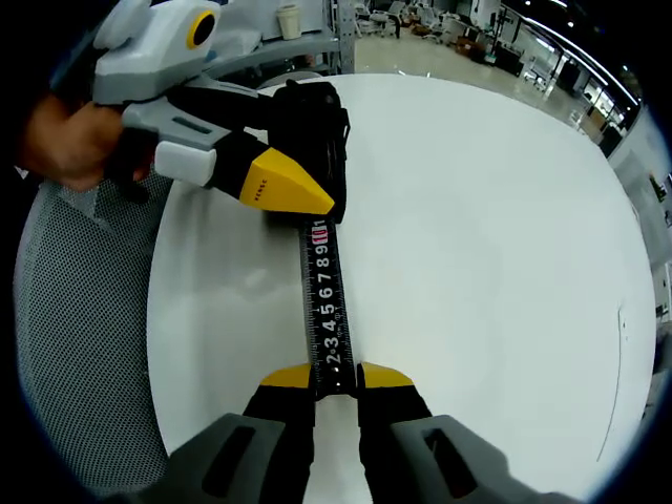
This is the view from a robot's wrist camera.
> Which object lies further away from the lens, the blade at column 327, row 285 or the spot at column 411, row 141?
spot at column 411, row 141
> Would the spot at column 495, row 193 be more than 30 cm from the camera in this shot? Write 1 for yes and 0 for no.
0
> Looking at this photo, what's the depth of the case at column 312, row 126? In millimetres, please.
105
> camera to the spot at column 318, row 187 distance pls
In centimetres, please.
11.2
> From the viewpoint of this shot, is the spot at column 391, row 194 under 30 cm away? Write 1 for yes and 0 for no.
1
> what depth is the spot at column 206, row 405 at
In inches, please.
4.6
